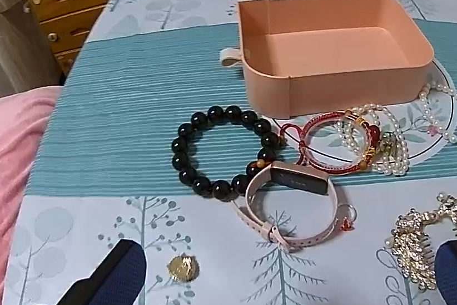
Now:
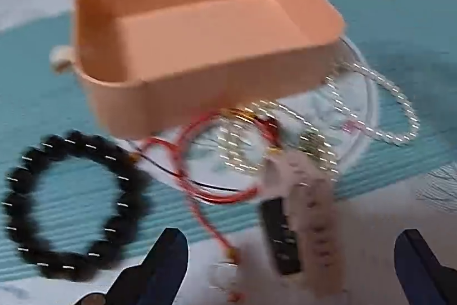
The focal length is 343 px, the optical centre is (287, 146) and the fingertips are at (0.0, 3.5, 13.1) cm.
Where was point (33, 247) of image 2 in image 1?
[193, 175]
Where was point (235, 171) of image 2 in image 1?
[346, 147]
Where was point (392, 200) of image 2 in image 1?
[456, 187]
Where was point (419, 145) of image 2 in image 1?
out of view
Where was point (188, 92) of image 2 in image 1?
[319, 89]
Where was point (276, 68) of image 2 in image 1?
[383, 81]
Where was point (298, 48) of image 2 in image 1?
[400, 68]
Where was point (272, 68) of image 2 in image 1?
[380, 81]
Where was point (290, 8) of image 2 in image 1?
[398, 38]
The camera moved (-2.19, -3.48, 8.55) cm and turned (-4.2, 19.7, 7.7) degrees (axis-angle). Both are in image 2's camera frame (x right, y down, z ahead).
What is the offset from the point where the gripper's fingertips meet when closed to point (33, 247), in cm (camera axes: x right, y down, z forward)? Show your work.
In image 1: (193, 175)
Lens distortion: too large to triangulate
Depth by eye ≈ 14.1 cm
Right of the camera ≈ -13.6 cm
Down from the camera ≈ 5.4 cm
Offset = (right, down, depth) − fingertips = (-13.6, 5.4, 14.1) − (0.0, 3.5, 13.1) = (-13.6, 1.9, 1.0) cm
If I closed now, would that point be between the fingertips? no
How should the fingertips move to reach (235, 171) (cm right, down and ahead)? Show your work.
In image 1: (346, 147)
Lens distortion: small
Corrected for the turn = (346, 147) rotated by (4.2, -19.7, -7.7) degrees = (225, 122)
Parallax in y = 122 − 171 = -49 px
Pixels from centre = 122 − 146 = -24 px
Depth = (focal length × move down − pixels from centre × move ahead) / parallax = (343 × (-3.48) − (-24) × 8.55) / (-49) = (-1193.64 − (-205.2)) / (-49) = -988.44 / (-49) = 20.2 cm
Right of the camera = (x − centre x) × depth / focal length = (235 − 287) × 20.2 / 343 = -3.1 cm
Down from the camera = (y − centre y) × depth / focal length = (171 − 146) × 20.2 / 343 = 1.5 cm
Offset = (right, down, depth) − fingertips = (-3.1, 1.5, 20.2) − (0.0, 3.5, 13.1) = (-3.1, -2.0, 7.1) cm
If I closed now, would that point be between the fingertips? no
